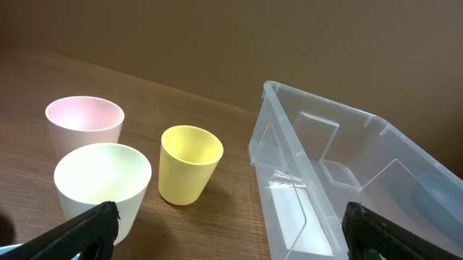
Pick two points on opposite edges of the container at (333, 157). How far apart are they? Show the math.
True size ~ 28.8 cm
Edge pixels: (255, 170), (448, 170)
Size in the image = 448 - 255 = 193 px
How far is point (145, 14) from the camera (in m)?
0.52
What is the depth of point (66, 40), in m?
0.54
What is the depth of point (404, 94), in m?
0.63
